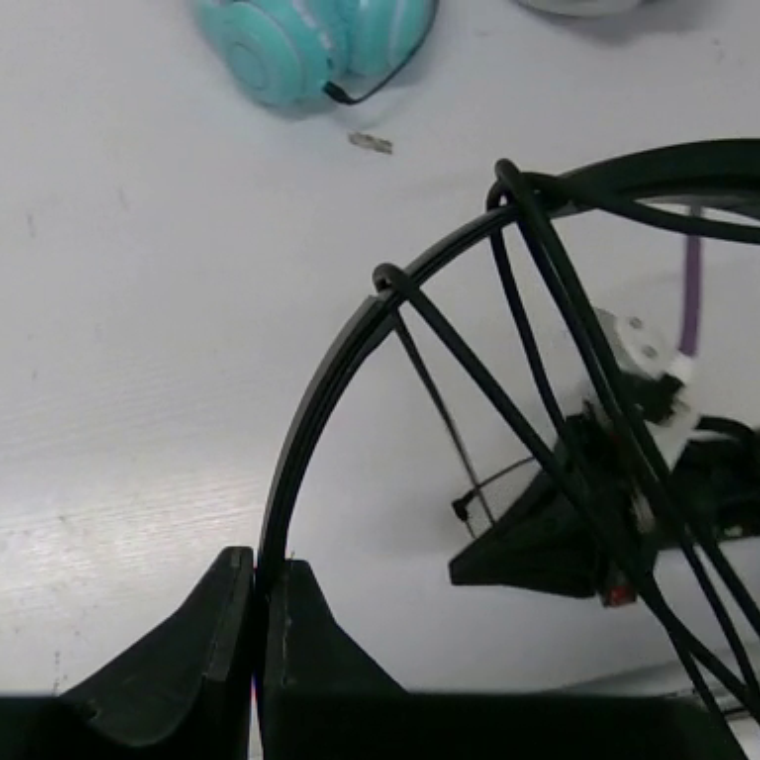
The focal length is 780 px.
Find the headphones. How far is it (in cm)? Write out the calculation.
Location: (289, 50)
Edge pixels: (220, 53), (414, 53)
Span in the image = 414 - 220 = 194 px
True span: about 12.5 cm
Distance from the camera = focal length * true span / span in the image = 780 * 12.5 / 194 = 50.3 cm
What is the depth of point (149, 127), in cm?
53.1
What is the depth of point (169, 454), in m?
0.508
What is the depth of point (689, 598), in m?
0.500
